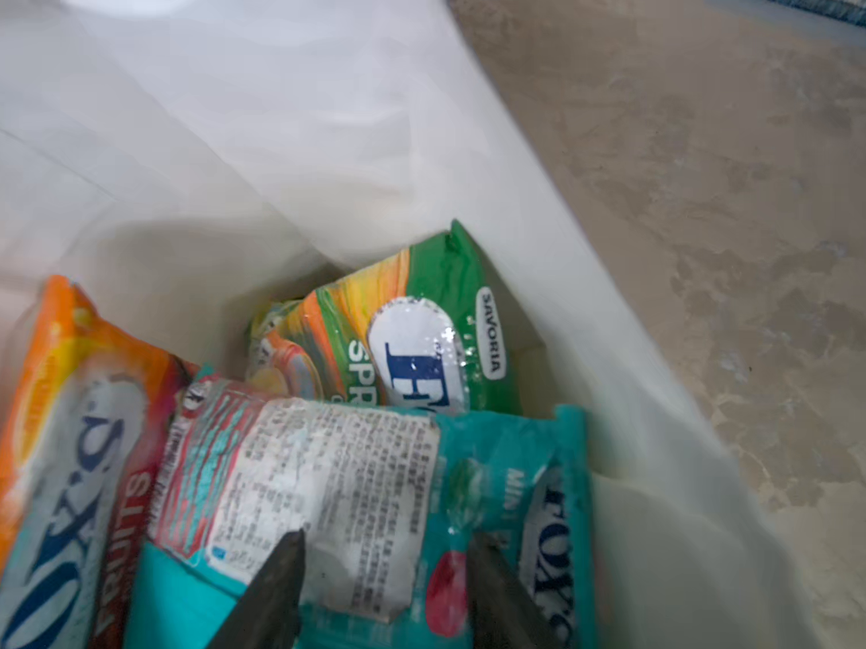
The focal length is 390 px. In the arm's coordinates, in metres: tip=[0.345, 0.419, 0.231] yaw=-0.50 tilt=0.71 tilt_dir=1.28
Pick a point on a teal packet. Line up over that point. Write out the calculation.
Teal packet: at (388, 480)
Going straight down, the gripper lands at: (386, 560)
Offset right in the picture ≈ 0.001 m
Offset up in the picture ≈ 0.017 m
Picture right, in the arm's axes = (cos(yaw), sin(yaw)) = (cos(-0.50), sin(-0.50)) = (0.878, -0.479)
Picture up, in the arm's axes = (-sin(yaw), cos(yaw)) = (0.479, 0.878)
Move = offset right × picture right + offset up × picture up = 0.001 × (0.878, -0.479) + 0.017 × (0.479, 0.878) = (0.009, 0.014) m
New position = tip + move = (0.345, 0.419) + (0.009, 0.014) = (0.354, 0.433) m
Length of the move = √(0.009² + 0.014²) = 0.017 m
Lined up already (within 0.02 m)? 0.017 < 0.02, so yes
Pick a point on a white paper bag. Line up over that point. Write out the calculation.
White paper bag: at (316, 115)
Going straight down, the gripper lands at: (386, 560)
Offset right in the picture ≈ -0.016 m
Offset up in the picture ≈ 0.106 m
Picture right, in the arm's axes = (cos(yaw), sin(yaw)) = (cos(-0.50), sin(-0.50)) = (0.878, -0.479)
Picture up, in the arm's axes = (-sin(yaw), cos(yaw)) = (0.479, 0.878)
Move = offset right × picture right + offset up × picture up = -0.016 × (0.878, -0.479) + 0.106 × (0.479, 0.878) = (0.037, 0.101) m
New position = tip + move = (0.345, 0.419) + (0.037, 0.101) = (0.382, 0.520) m
Length of the move = √(0.037² + 0.101²) = 0.108 m
Lined up already (within 0.02 m)? 0.108 ≥ 0.02, so no
